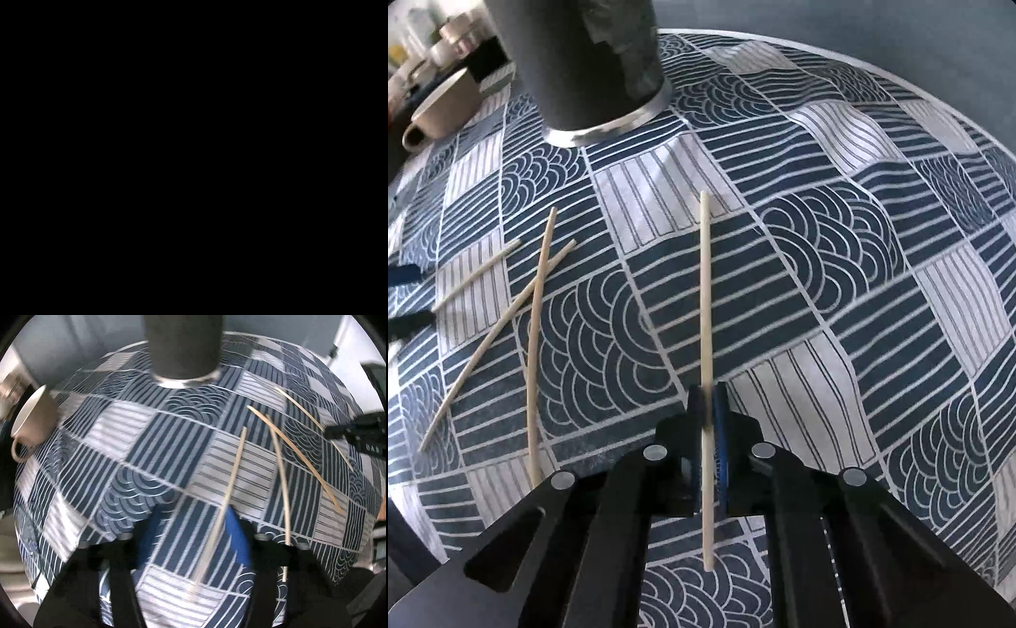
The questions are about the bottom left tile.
1. Could you estimate how far the holder @ (183, 346) is from the camera in centimetres? Format: JSON
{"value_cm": 12.4}
2. Which has the larger distance to the camera, the spot at (139, 387) or the blurred chopstick @ (229, 483)? Format: JSON
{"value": "spot at (139, 387)"}
3. Taking depth into account, what's the distance between the blurred chopstick @ (229, 483) and the holder @ (183, 346) in centimetres? Format: JSON
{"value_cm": 16.0}
4. Say the depth of the spot at (192, 347). Use centimetres. Format: JSON
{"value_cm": 12.6}
5. The spot at (149, 431) vs the spot at (284, 551), which is nearer the lens? Format: JSON
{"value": "spot at (284, 551)"}
6. Which is closer to the camera if you compare the spot at (216, 530) and the spot at (133, 352)? Format: JSON
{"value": "spot at (216, 530)"}
